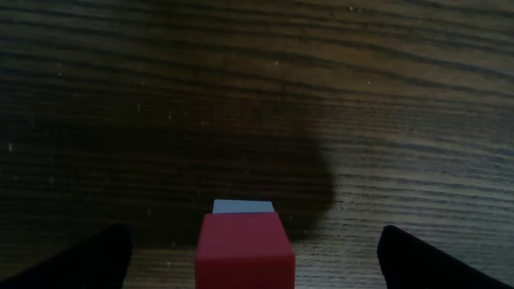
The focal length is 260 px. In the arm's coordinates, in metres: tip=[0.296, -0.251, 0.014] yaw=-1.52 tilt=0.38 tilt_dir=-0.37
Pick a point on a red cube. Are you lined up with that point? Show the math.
Red cube: at (244, 250)
Spot straight below the gripper: (247, 217)
Gap right in the image ≈ -0.004 m
Gap up in the image ≈ 0.011 m, after correcting for the viewing angle (in raw pixels, the point is below the landing spot)
Image right, in the arm's axes = (cos(yaw), sin(yaw)) = (cos(-1.52), sin(-1.52)) = (0.051, -0.999)
Image up, in the arm's axes = (-sin(yaw), cos(yaw)) = (0.999, 0.051)
Move = gap right · image right + gap up · image up = -0.004 · (0.051, -0.999) + 0.011 · (0.999, 0.051) = (0.011, 0.005) m
New position = tip + move = (0.296, -0.251) + (0.011, 0.005) = (0.307, -0.246) m
Length of the move = √(0.011² + 0.005²) = 0.012 m
Lined up (within 0.02 m)? 0.012 < 0.02, so yes
